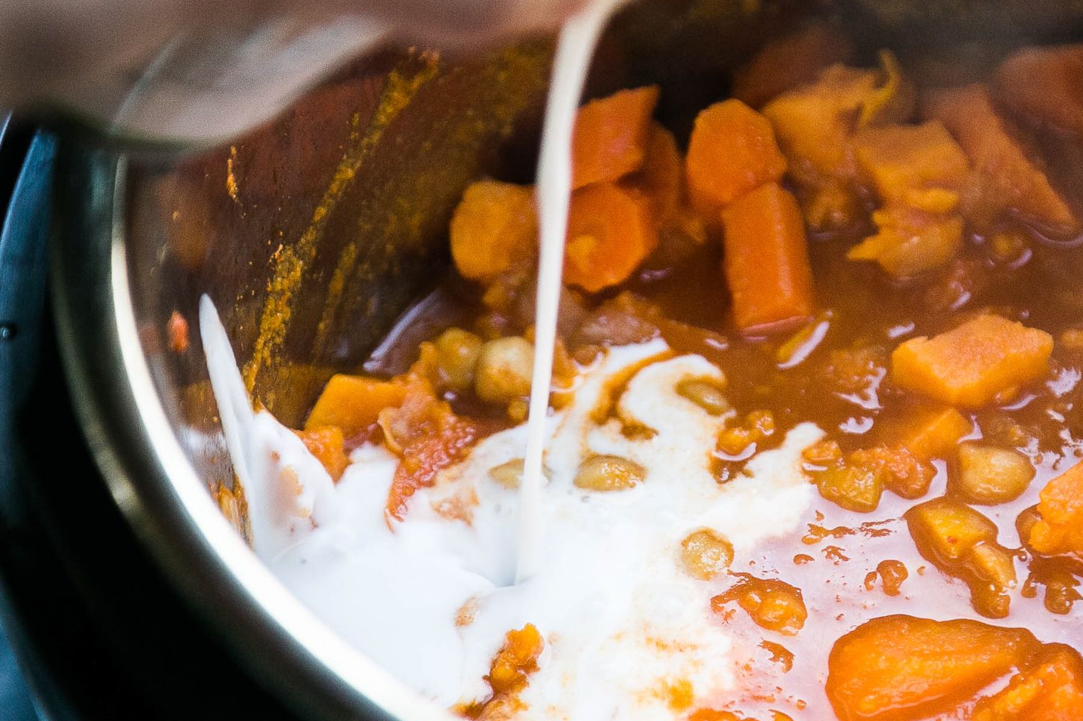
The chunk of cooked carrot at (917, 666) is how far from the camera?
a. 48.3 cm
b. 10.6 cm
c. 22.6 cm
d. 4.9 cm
c

